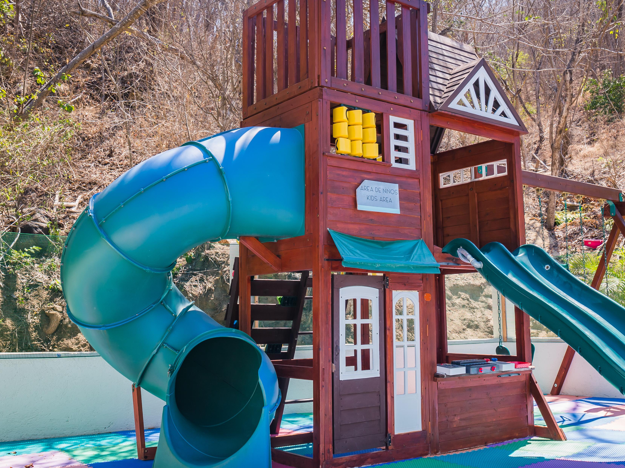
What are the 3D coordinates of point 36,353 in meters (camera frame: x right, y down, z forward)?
(-3.66, 1.59, 8.76)

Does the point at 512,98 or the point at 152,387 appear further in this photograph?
the point at 512,98

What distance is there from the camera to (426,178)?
25.2ft

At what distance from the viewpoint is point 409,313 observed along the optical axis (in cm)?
747

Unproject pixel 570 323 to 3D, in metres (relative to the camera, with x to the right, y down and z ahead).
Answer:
(2.68, 0.93, 6.48)

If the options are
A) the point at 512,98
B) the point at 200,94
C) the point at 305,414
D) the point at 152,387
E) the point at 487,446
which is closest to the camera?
the point at 152,387

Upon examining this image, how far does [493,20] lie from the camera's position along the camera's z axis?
1413 centimetres

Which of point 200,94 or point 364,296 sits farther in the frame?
point 200,94

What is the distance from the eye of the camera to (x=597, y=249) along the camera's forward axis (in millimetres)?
13950

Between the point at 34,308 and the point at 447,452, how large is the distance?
6023 millimetres

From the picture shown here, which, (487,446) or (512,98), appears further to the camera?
(512,98)

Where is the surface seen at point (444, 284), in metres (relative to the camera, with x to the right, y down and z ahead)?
(1.90, 0.71, 9.00)

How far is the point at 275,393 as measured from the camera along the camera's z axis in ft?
20.7

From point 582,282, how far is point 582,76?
13.5 m

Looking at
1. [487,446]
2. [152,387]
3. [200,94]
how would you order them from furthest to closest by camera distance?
[200,94] → [487,446] → [152,387]

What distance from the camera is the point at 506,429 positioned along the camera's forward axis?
792 centimetres

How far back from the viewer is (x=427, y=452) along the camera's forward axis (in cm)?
723

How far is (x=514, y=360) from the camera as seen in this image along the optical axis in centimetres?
844

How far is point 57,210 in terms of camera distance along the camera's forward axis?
11779 mm

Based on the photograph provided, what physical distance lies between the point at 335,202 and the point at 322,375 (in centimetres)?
183

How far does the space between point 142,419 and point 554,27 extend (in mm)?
13597

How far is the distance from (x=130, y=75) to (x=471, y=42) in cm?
920

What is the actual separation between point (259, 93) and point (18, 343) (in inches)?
188
